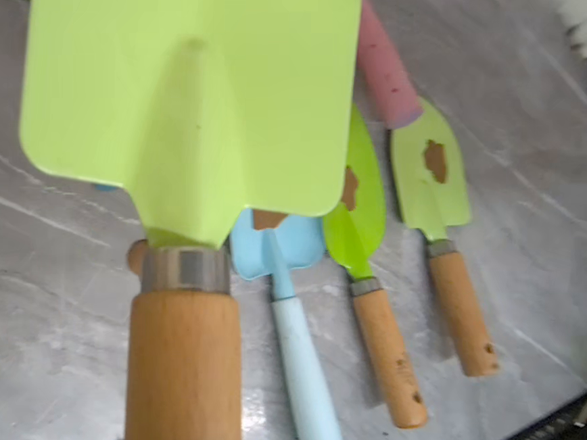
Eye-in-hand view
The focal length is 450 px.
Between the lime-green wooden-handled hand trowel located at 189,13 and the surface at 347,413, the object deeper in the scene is the surface at 347,413.
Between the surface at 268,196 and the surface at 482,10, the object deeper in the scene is the surface at 482,10.
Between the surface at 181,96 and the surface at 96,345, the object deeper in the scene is the surface at 96,345.
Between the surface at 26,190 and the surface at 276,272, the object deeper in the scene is the surface at 276,272.
